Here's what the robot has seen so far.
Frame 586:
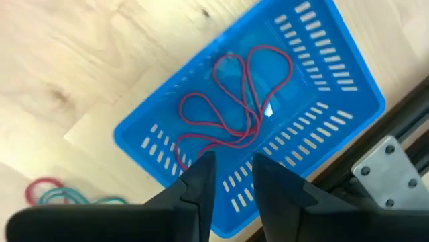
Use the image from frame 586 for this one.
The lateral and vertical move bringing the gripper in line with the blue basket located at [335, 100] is 9 centimeters to the right and 1 centimeter up.
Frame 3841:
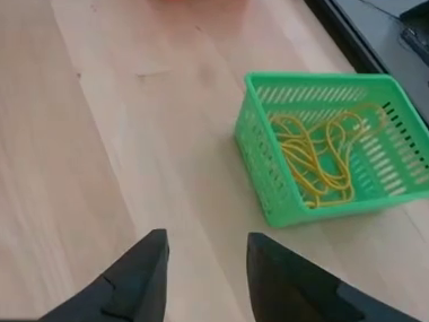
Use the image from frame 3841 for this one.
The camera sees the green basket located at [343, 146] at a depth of 33 centimeters.
